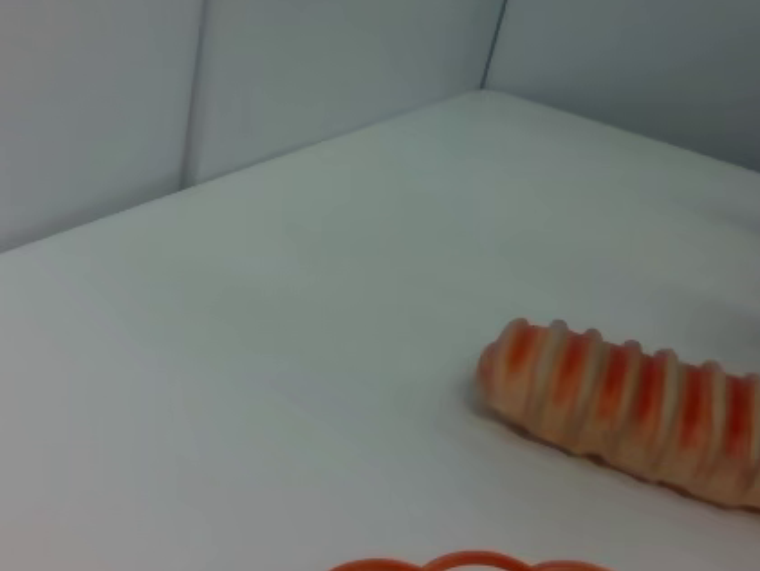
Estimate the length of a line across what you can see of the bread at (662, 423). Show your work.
True size: about 5.0 cm
Edges: (644, 480), (682, 361)
Size in the image = sqrt((682 - 644)^2 + (480 - 361)^2) = 125 px
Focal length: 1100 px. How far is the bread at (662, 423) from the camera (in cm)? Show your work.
Distance from the camera = focal length * true size / size in the image = 1100 * 5.0 / 125 = 44.0 cm
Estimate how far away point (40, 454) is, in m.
0.39
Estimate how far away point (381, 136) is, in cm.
77.4
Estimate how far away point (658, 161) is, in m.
0.82
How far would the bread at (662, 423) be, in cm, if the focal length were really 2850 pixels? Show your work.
Distance from the camera = focal length * true size / size in the image = 2850 * 5.0 / 125 = 114.0 cm
